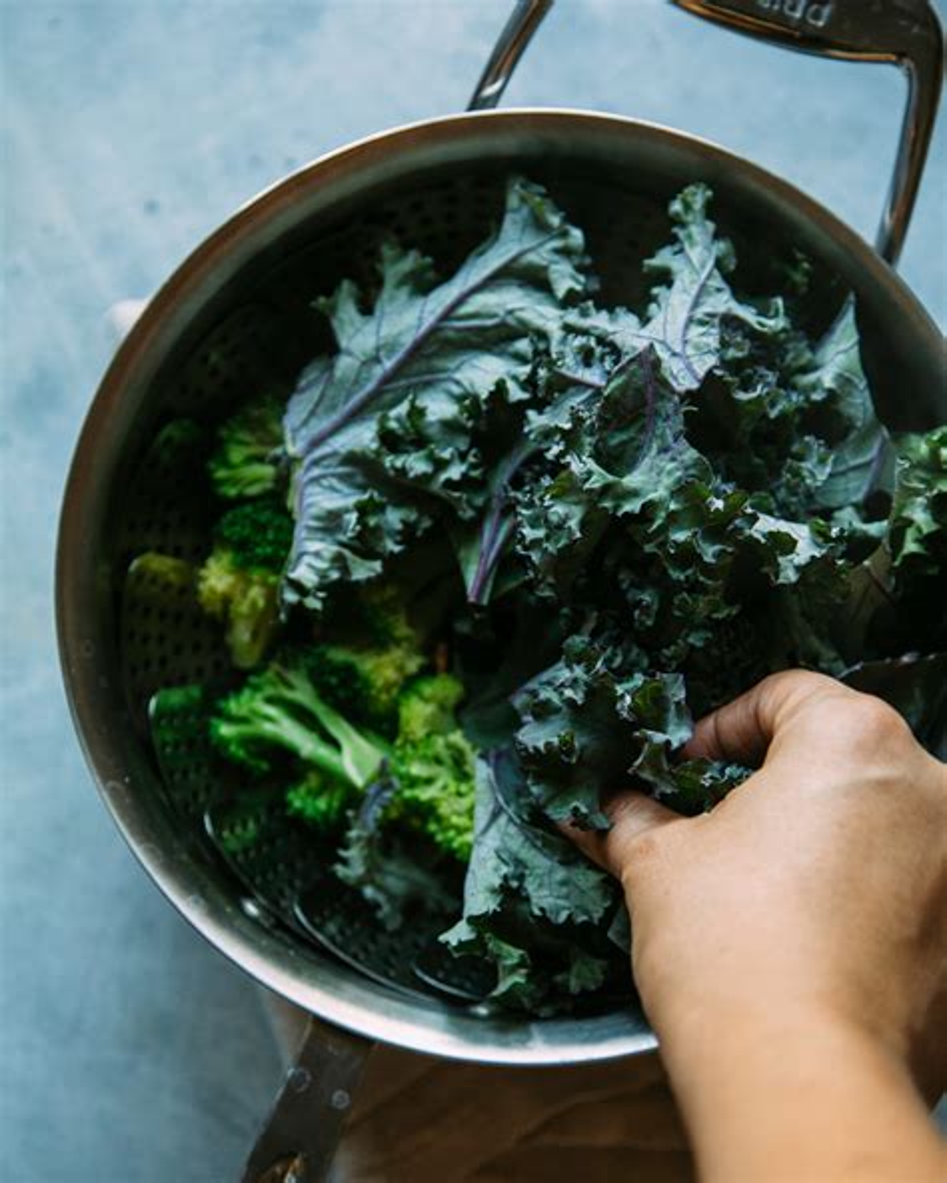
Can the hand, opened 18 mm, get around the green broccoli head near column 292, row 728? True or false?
false

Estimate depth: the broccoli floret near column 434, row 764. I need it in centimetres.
57.5

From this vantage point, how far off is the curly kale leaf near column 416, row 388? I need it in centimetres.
57.0

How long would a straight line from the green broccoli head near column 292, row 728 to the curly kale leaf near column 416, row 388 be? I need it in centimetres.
10.5

